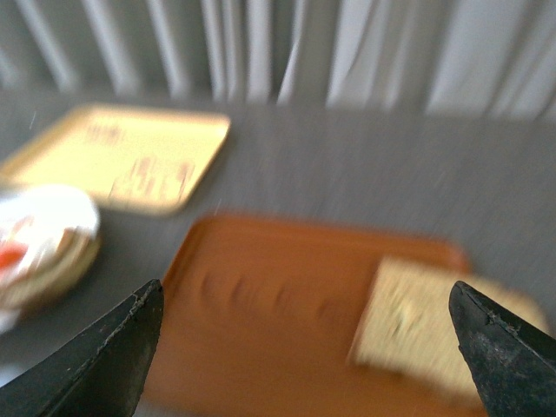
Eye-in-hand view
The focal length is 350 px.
forward distance from fingertips along the gripper's axis to the wooden tray at <261, 261>: 22 centimeters
required lateral move for the wooden tray at <261, 261>: Left
